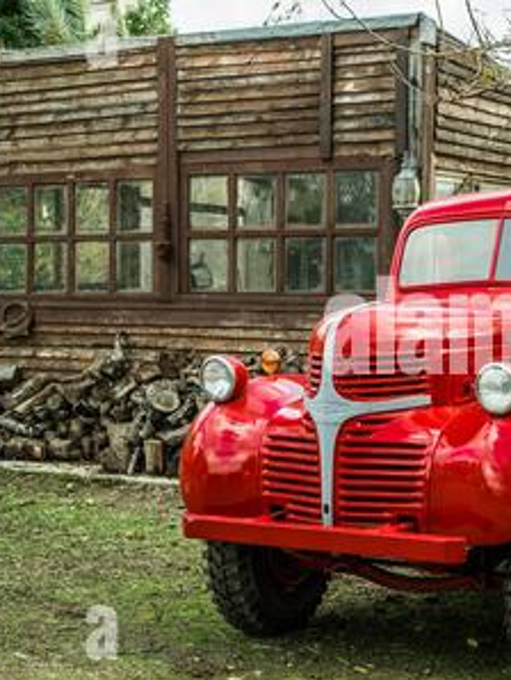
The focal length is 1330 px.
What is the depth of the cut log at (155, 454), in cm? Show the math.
Opposite edges: (153, 439), (154, 475)
True size ≈ 30.4 cm
Apparent size = sqrt((154 - 153)^2 + (475 - 439)^2) = 36 px
Depth = focal length * true size / apparent size = 1330 * 30.4 / 36 = 1123.1 cm
